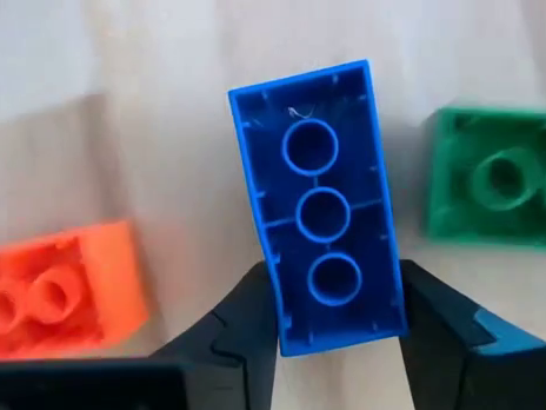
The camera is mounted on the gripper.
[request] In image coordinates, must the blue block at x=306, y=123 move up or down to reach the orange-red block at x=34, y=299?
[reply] down
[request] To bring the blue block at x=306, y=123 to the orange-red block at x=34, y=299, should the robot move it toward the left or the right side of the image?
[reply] left
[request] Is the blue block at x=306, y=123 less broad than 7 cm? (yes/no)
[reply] yes
